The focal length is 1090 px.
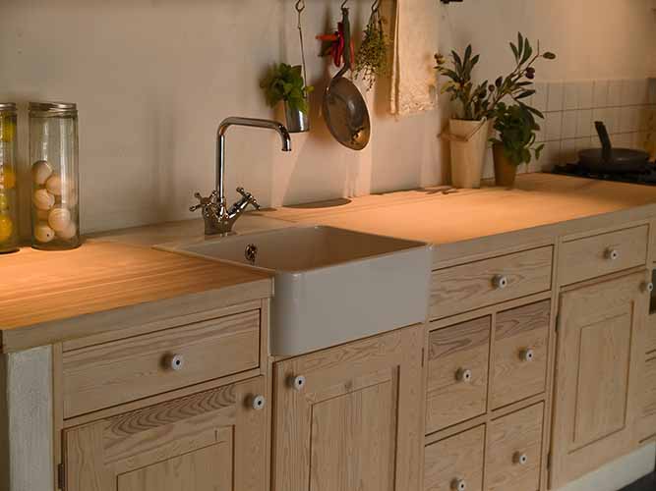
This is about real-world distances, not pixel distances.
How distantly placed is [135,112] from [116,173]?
0.50 ft

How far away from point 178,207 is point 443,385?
799 mm

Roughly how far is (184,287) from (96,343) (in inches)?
9.6

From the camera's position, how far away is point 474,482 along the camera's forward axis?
280cm

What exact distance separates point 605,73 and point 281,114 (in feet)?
5.64

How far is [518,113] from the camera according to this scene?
341 centimetres

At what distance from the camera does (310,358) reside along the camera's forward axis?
2.22 m

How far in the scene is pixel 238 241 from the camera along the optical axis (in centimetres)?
258

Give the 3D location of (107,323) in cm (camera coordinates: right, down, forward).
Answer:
(-37, 13, 183)

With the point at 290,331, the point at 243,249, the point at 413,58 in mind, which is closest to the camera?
the point at 290,331

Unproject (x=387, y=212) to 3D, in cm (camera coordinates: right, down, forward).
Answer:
(16, -9, 296)

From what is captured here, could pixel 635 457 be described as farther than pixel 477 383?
Yes

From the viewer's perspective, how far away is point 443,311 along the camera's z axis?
2.57 m

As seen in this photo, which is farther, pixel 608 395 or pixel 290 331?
pixel 608 395

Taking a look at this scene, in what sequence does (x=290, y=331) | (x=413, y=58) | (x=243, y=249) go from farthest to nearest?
1. (x=413, y=58)
2. (x=243, y=249)
3. (x=290, y=331)

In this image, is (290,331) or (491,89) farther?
(491,89)

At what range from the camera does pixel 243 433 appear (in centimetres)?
212

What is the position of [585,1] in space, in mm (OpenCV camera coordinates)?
(944, -895, 3986)

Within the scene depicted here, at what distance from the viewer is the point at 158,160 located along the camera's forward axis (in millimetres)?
2686

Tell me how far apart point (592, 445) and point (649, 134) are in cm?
174

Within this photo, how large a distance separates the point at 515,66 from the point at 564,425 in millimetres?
1299

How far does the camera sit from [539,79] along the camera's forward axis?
3.82 metres

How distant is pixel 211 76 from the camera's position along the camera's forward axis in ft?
9.03
